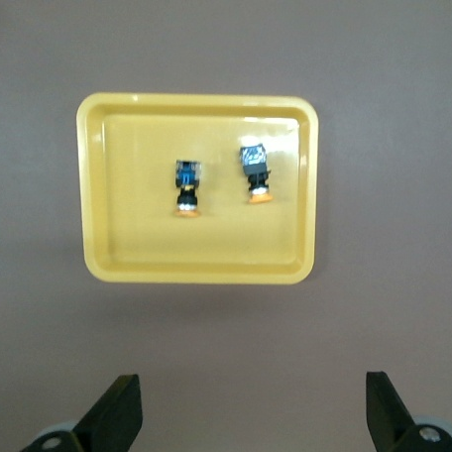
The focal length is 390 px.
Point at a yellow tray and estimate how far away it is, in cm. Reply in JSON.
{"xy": [134, 136], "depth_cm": 55.0}
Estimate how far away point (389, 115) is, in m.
0.549
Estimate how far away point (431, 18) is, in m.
0.530
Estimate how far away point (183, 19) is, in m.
0.526
